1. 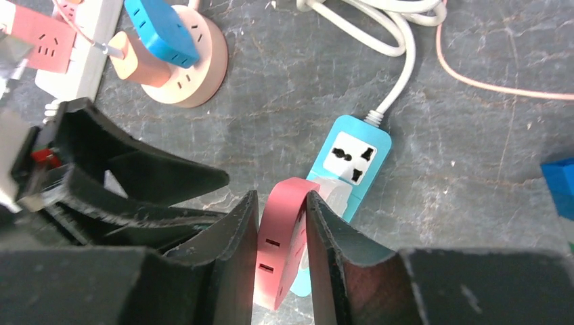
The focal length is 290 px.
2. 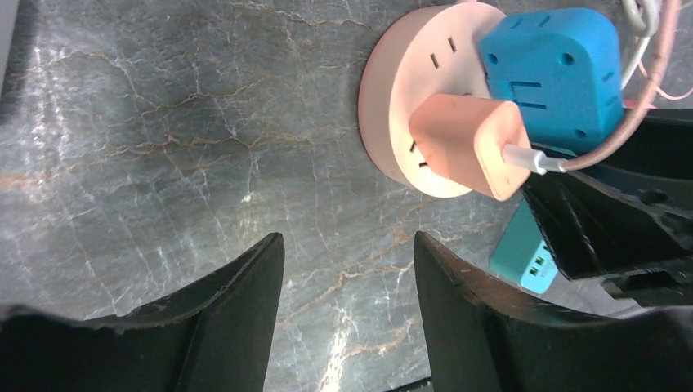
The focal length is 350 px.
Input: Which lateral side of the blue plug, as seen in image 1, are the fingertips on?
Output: right
